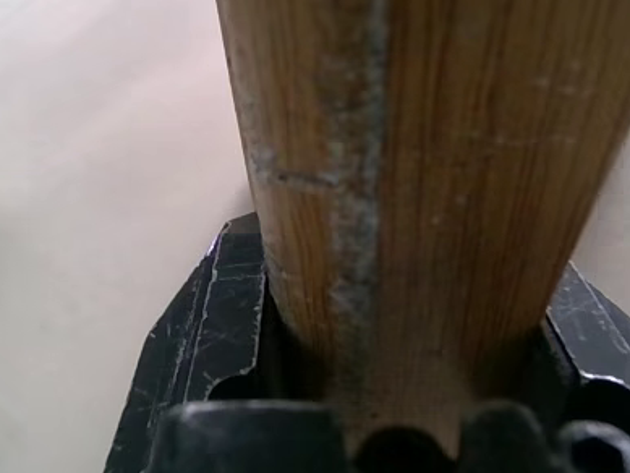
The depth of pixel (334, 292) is 6.3 cm.
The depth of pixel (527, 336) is 7.0 cm.
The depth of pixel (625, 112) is 6.0 cm.
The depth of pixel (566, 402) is 6.4 cm.
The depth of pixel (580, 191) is 6.0 cm.
